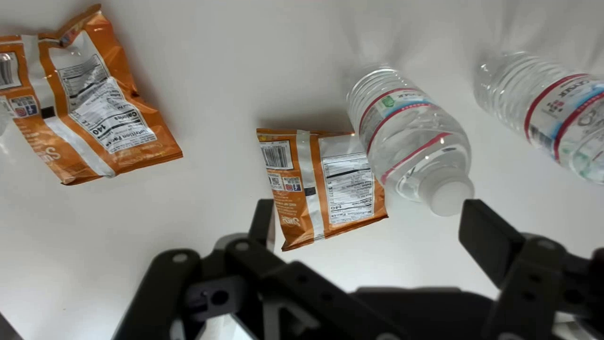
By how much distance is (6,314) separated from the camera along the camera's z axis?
0.510m

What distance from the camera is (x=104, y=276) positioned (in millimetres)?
482

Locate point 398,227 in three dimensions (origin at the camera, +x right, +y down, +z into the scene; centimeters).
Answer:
(12.6, 7.3, 45.9)

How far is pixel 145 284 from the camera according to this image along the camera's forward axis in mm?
95

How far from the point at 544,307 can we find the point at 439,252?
43.5 cm

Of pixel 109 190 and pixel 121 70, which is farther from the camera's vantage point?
pixel 109 190

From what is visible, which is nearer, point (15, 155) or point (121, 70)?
point (121, 70)

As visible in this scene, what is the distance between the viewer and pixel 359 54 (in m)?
0.341

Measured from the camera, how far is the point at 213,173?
0.403 meters

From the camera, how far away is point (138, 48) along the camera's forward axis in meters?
0.328

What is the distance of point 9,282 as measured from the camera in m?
0.477

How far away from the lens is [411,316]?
8.6 cm

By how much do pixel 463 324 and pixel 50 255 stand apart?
53.2 centimetres

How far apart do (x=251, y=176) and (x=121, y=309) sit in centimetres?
30.9

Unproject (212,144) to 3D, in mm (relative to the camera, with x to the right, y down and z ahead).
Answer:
(-102, -31, 384)

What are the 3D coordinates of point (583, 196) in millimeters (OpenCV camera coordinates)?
(357, 30, 443)

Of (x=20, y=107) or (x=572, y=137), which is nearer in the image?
(x=572, y=137)

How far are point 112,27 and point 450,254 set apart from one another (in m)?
0.483

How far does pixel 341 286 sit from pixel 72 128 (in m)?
0.393

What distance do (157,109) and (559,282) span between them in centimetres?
36.0

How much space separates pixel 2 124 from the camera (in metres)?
0.353

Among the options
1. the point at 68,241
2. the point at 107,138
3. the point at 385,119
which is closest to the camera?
the point at 385,119

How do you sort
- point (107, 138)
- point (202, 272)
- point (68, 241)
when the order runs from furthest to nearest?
point (68, 241) > point (107, 138) > point (202, 272)
